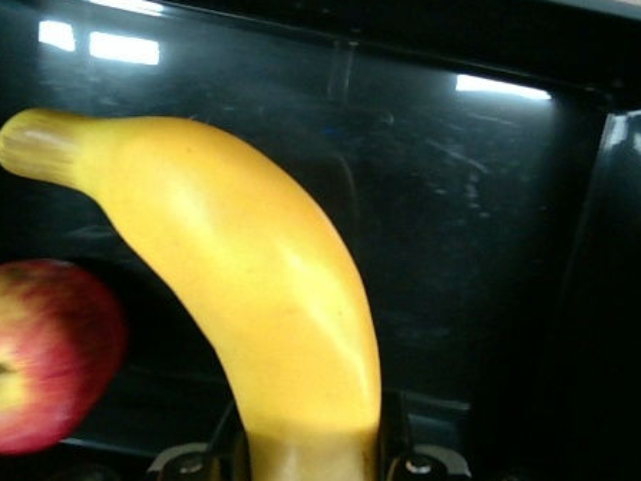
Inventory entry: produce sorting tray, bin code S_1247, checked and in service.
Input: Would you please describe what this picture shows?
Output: A yellow banana, possibly a plastic one, lies in front of the gripper in a shiny black container, with a red and yellow apple partly visible at the left edge.
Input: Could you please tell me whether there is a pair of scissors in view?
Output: No, there are no scissors in view.
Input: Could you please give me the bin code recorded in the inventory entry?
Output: Bin code S_1247
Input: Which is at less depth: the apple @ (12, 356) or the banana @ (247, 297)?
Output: The banana.
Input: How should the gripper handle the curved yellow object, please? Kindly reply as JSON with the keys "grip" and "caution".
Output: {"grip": "close gently across its narrower width, near the middle", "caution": "avoid squeezing hard, as the smooth surface could slip or be marked"}
